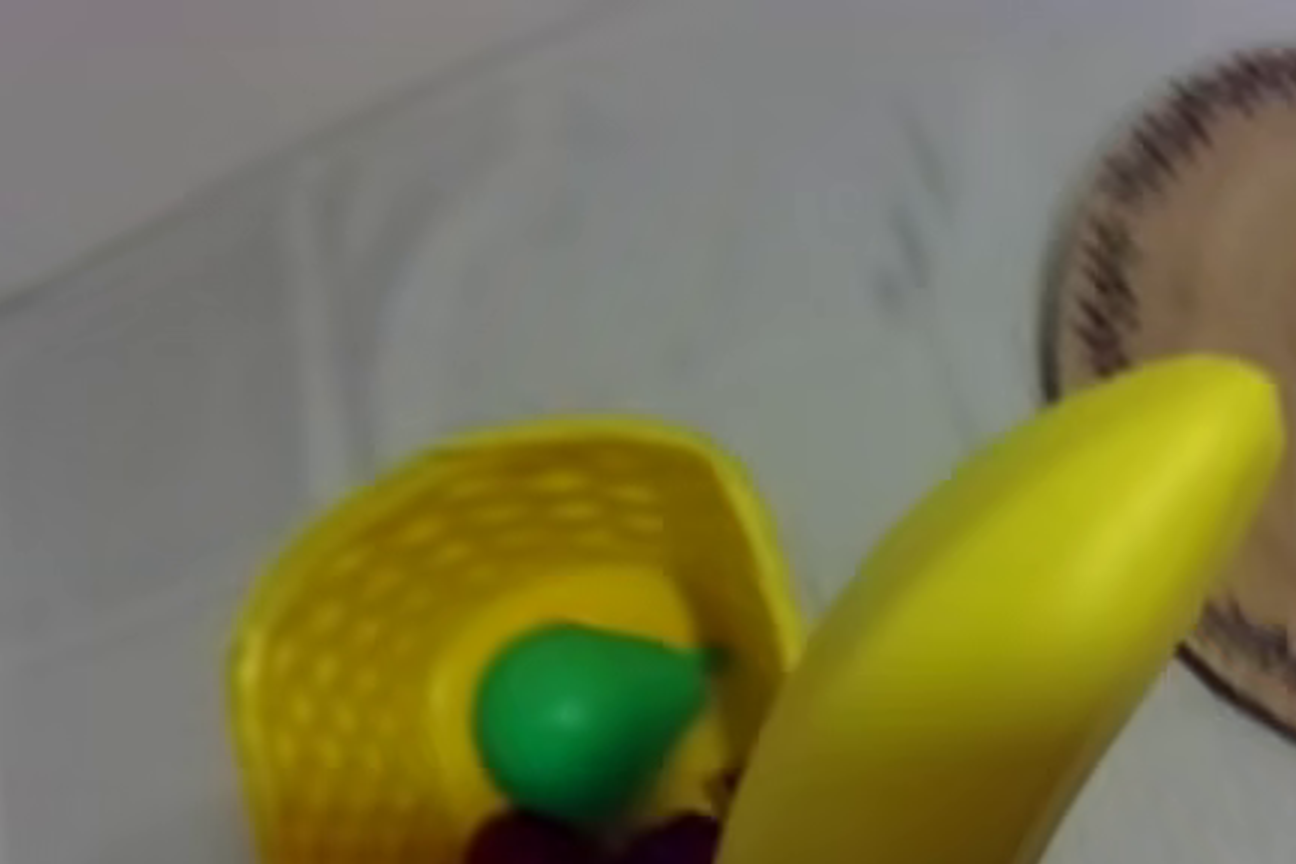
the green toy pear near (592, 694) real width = 69 millimeters
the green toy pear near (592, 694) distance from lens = 385 millimeters
